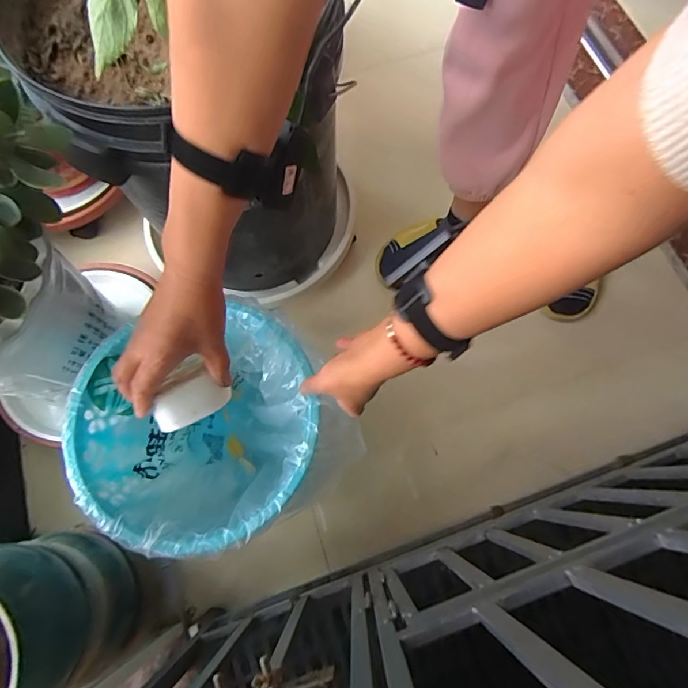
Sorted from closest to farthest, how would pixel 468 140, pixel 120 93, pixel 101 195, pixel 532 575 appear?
pixel 532 575
pixel 120 93
pixel 468 140
pixel 101 195

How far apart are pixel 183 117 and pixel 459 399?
0.630 m

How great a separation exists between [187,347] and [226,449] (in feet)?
1.324

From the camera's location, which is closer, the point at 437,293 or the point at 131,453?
the point at 437,293

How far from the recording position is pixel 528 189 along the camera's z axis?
0.874 feet

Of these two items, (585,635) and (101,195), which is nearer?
(585,635)

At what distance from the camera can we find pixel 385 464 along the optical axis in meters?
0.747

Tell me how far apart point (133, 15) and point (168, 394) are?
0.284 meters

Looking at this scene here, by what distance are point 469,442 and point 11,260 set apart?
67.0 cm

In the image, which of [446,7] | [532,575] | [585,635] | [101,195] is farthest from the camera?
[446,7]

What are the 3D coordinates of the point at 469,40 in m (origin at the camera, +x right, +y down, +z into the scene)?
(0.144, -0.348, 0.514)

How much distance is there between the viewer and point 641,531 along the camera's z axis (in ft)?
1.142

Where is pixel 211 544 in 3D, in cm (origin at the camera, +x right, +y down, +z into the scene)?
(-13.9, 21.2, 47.3)

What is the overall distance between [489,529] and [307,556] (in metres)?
0.344

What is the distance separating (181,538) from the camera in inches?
18.82

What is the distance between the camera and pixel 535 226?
0.257 meters

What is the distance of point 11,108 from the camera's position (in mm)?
375

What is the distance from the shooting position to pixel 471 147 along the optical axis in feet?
2.054

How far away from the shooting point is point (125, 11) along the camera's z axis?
28.5cm

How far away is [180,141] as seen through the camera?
1.024ft

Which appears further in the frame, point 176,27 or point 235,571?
point 235,571

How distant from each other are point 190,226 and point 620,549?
15.85 inches

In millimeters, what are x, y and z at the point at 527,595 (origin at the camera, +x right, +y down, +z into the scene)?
(132, 181, 324)
